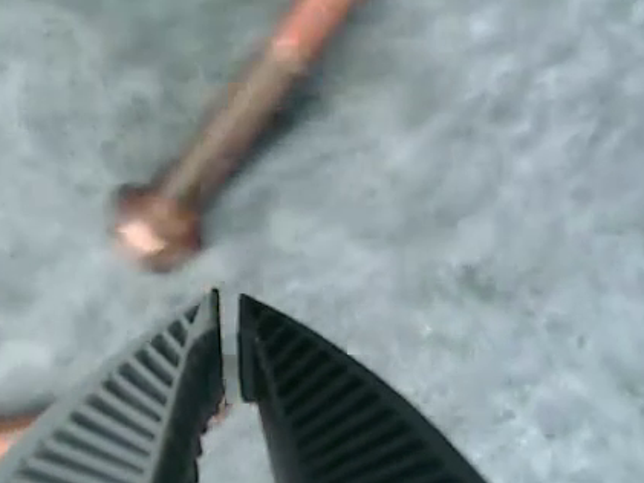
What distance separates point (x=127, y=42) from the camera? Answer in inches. I'd say 4.7 in.
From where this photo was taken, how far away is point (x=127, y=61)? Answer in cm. The depth is 12.1 cm.
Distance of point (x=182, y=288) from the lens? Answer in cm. It's 14.3 cm away.
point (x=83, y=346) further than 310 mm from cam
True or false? False.
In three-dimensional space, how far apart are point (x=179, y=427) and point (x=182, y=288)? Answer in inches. 1.9 in
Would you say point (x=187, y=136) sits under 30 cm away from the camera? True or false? True.
